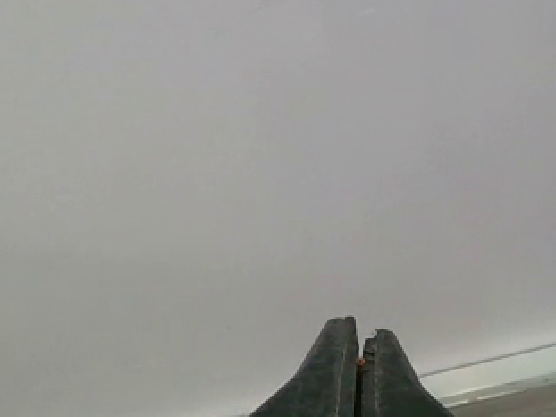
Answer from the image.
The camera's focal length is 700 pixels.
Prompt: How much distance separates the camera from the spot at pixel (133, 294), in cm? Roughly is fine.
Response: About 46cm.

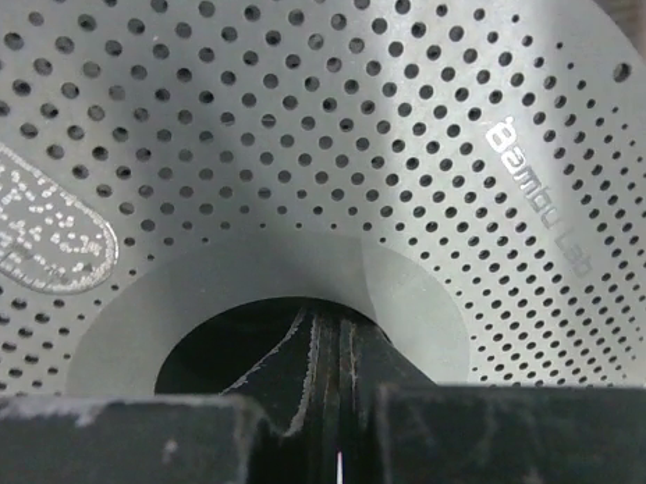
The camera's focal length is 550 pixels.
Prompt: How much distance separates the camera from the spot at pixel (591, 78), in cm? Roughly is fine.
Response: About 11cm.

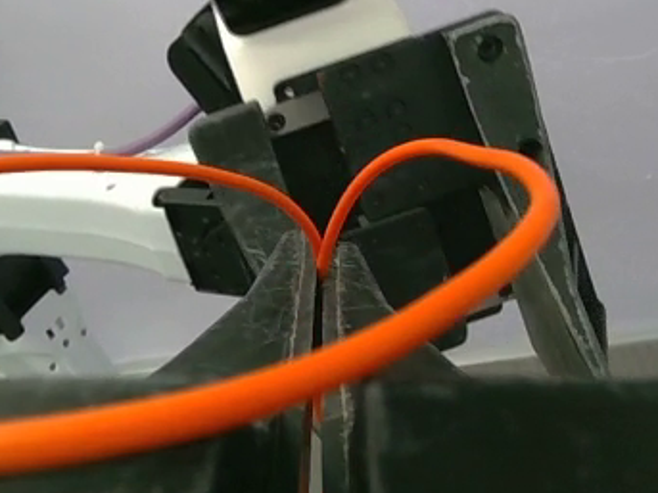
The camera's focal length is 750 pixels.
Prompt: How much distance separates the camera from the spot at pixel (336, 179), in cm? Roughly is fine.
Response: About 24cm.

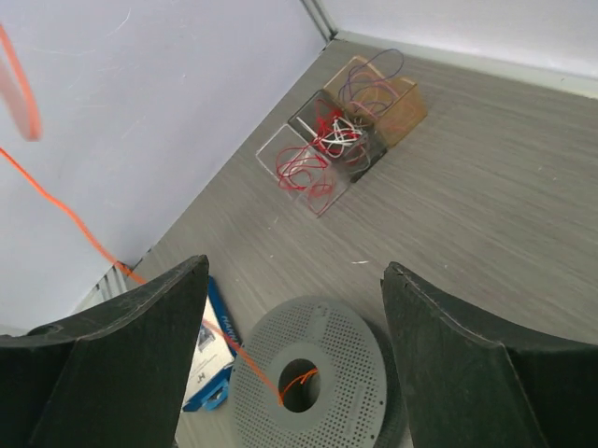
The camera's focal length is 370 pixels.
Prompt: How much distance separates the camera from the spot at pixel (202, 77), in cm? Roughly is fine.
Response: About 75cm.

